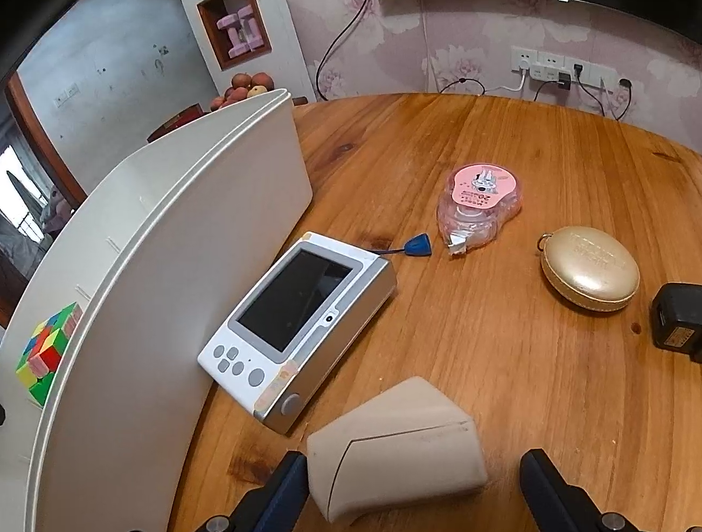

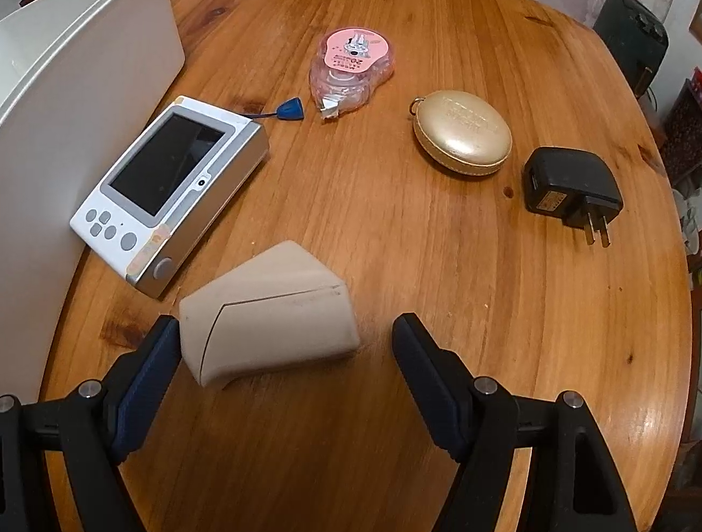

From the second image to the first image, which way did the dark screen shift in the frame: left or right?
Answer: Right.
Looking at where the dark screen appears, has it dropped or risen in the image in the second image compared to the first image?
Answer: Risen.
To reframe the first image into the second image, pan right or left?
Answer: Right.
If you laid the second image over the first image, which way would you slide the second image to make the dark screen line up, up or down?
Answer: Down.
